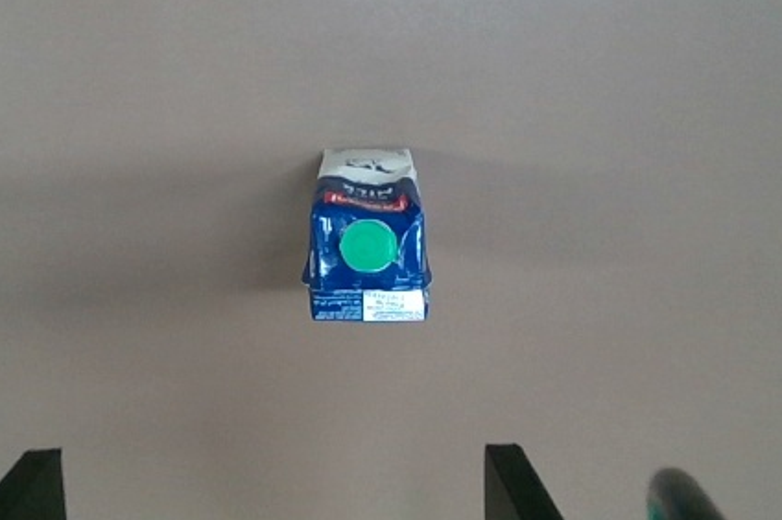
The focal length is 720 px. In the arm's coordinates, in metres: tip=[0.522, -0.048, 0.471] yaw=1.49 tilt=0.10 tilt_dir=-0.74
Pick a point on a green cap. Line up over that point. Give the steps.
Green cap: pixel (366, 248)
Spot straight below the gripper: (328, 201)
Offset right in the picture ~ 0.024 m
Offset up in the picture ~ -0.023 m
Picture right, in the arm's axes = (cos(yaw), sin(yaw)) = (cos(1.49), sin(1.49)) = (0.081, 0.997)
Picture up, in the arm's axes = (-sin(yaw), cos(yaw)) = (-0.997, 0.081)
Move = offset right * picture right + offset up * picture up = 0.024 * (0.081, 0.997) + (-0.023) * (-0.997, 0.081) = (0.025, 0.022) m
New position = tip + move = (0.522, -0.048) + (0.025, 0.022) = (0.547, -0.026) m
Distance to move = sqrt(0.025**2 + 0.022**2) = 0.033 m
Lined up to begin with (within 0.02 m)? 0.033 >= 0.02, so no
